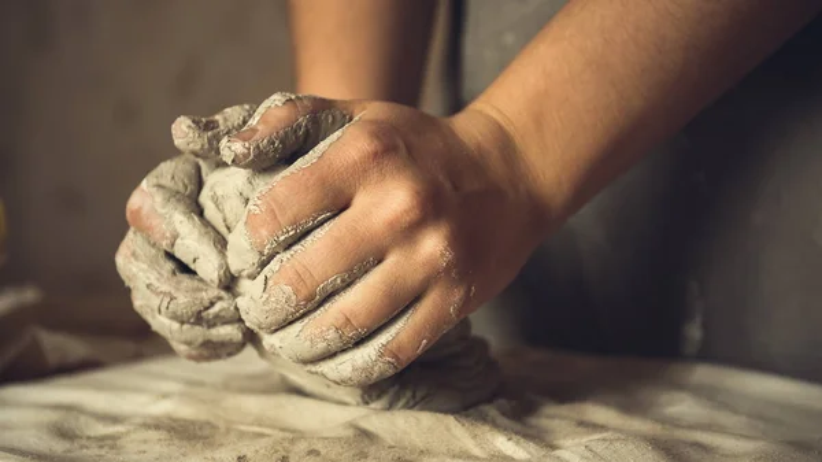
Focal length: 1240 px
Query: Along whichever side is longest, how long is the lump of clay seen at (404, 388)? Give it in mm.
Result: 182
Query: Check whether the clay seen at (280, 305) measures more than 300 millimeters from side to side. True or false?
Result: false
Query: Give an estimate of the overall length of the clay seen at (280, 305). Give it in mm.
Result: 188
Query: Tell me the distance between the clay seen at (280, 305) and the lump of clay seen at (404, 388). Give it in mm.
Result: 112
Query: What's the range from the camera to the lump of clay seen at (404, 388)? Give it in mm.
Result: 665
